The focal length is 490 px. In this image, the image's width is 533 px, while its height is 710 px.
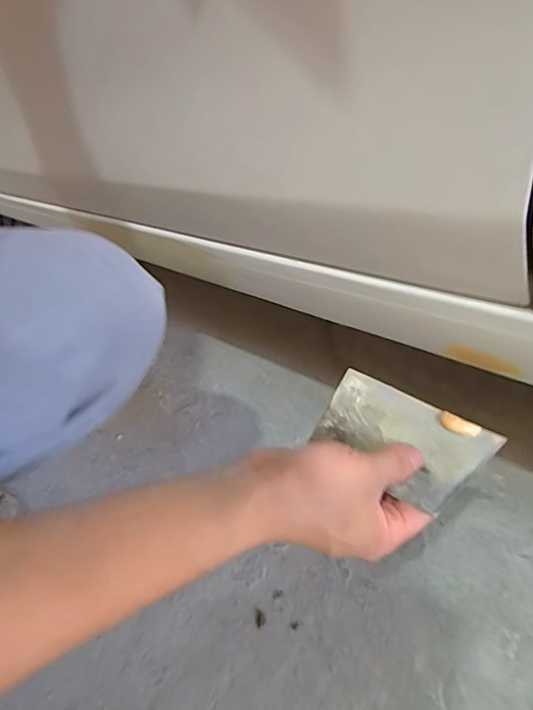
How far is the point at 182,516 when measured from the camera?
0.911 ft

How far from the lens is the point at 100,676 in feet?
1.36

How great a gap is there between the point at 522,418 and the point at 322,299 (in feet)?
1.10

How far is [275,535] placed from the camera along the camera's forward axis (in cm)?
29.2

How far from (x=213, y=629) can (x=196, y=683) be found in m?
0.04

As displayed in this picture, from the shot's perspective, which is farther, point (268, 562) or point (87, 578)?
point (268, 562)

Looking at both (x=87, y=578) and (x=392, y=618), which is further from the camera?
(x=392, y=618)

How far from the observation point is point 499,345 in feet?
1.09

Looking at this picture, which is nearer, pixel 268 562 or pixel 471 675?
pixel 471 675

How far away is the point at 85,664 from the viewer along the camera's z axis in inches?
16.55

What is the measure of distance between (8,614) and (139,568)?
62 millimetres

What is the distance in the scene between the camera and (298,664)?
409mm

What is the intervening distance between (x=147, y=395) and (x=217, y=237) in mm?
293

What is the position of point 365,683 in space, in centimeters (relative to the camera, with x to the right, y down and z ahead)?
(7.4, 24.1, 38.9)

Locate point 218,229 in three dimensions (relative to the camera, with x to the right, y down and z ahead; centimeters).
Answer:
(-4.6, -12.4, 46.9)

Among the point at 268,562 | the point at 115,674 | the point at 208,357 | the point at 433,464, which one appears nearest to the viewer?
the point at 433,464

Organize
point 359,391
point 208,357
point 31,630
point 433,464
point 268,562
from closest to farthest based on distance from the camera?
point 31,630 → point 433,464 → point 359,391 → point 268,562 → point 208,357

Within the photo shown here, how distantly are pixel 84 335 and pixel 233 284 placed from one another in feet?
0.80

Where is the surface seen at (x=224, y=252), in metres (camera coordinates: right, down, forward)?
(-0.042, -0.104, 0.482)

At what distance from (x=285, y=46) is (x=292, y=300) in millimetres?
218

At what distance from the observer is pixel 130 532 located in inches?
10.80

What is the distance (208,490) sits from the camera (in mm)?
287

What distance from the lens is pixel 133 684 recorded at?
0.41 m
